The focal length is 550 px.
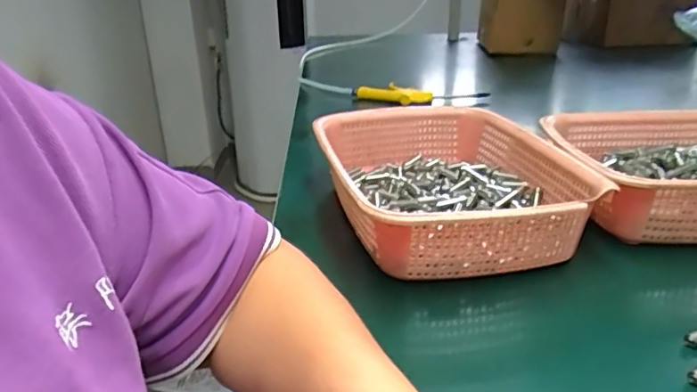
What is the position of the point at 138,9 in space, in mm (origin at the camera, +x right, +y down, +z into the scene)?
(-848, -754, 2237)

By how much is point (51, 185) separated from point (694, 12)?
4.168 feet

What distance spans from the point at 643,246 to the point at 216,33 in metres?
2.482

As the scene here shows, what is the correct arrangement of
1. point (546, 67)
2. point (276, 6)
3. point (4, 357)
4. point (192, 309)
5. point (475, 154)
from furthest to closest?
point (276, 6) > point (546, 67) > point (475, 154) > point (192, 309) > point (4, 357)

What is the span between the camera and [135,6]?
7.320 ft

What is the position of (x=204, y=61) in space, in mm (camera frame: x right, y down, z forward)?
(-713, -669, 2742)

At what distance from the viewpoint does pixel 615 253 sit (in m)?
0.494

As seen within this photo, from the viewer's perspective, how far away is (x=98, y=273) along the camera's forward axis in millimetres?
233

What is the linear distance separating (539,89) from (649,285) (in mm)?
953

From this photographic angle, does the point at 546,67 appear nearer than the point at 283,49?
Yes

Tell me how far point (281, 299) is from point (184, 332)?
0.181 feet

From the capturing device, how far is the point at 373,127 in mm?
655

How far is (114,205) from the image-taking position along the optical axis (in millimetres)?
254

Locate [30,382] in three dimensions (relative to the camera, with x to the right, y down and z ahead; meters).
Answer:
(-0.111, 0.065, 0.194)

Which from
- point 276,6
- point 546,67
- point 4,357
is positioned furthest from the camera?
point 276,6

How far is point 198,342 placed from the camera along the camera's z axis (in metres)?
0.310

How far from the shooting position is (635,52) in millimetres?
1513

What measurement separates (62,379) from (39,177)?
78 millimetres

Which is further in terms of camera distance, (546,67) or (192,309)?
(546,67)

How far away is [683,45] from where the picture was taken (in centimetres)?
133.9

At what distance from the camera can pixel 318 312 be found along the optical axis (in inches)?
11.41

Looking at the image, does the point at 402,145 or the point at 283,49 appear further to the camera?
the point at 283,49

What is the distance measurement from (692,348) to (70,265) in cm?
37.6
